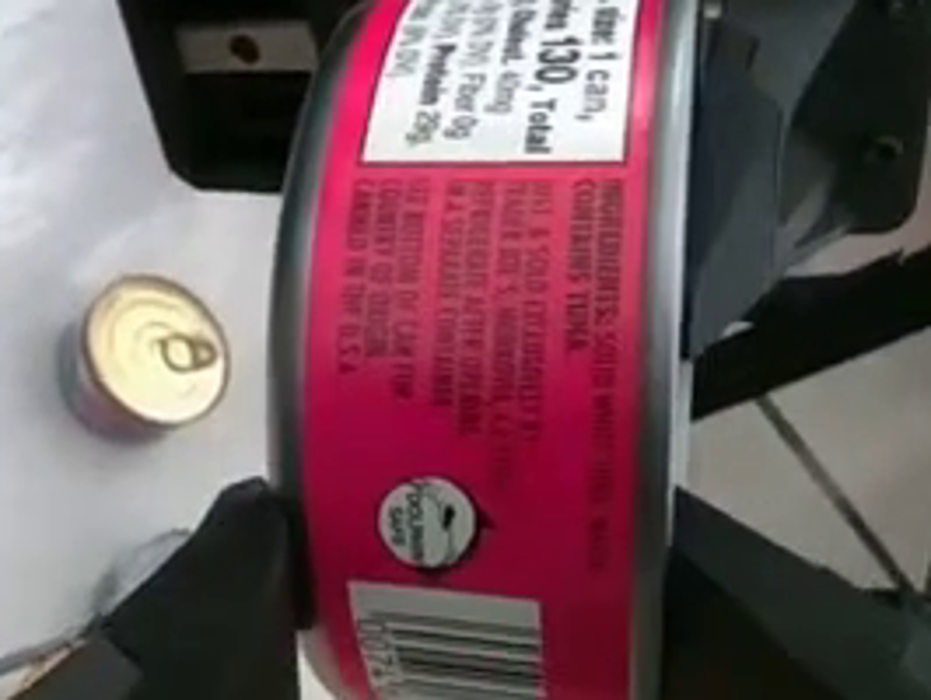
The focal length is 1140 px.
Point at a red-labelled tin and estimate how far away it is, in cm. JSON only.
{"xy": [474, 320], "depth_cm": 9.1}
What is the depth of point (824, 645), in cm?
7.1
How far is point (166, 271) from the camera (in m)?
0.69
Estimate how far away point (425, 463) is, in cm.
9.3
